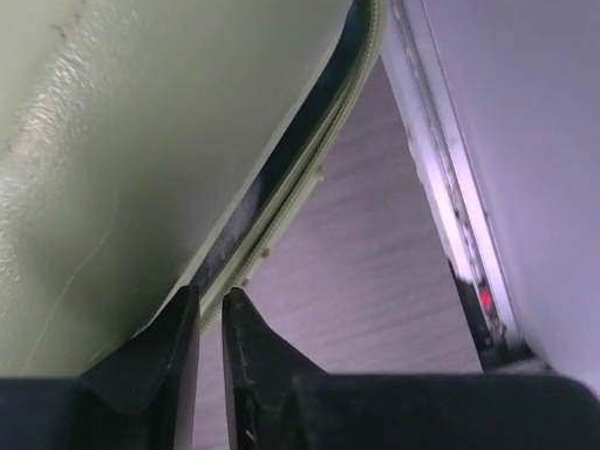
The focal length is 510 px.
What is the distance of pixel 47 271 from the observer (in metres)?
0.125

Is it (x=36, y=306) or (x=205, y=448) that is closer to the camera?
(x=36, y=306)

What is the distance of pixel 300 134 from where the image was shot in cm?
14.1

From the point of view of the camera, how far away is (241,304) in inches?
4.88

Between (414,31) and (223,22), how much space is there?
0.661 ft

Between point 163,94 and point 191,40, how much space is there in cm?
1.5

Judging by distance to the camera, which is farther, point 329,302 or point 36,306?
point 329,302

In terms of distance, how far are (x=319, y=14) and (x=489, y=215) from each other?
0.230 meters

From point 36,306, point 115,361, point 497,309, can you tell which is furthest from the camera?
point 497,309

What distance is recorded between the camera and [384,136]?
30.5 centimetres

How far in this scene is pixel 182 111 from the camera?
0.416ft

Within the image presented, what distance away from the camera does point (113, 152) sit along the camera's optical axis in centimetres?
12.4

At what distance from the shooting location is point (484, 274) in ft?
1.104

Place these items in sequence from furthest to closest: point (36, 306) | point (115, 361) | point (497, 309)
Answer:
point (497, 309), point (36, 306), point (115, 361)

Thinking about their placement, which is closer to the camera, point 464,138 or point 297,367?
point 297,367

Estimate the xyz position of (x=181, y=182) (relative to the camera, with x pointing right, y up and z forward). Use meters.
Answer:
(-0.031, 0.011, 0.131)

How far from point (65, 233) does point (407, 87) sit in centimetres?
23.1

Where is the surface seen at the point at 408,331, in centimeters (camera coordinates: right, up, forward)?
(6.7, -6.8, 33.6)

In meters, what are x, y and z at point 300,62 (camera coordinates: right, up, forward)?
(0.000, 0.041, 0.132)

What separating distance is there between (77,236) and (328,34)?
0.083 meters

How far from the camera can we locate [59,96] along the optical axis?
0.120 metres

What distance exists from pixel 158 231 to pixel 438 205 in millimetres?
222

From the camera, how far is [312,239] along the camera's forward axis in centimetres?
31.9
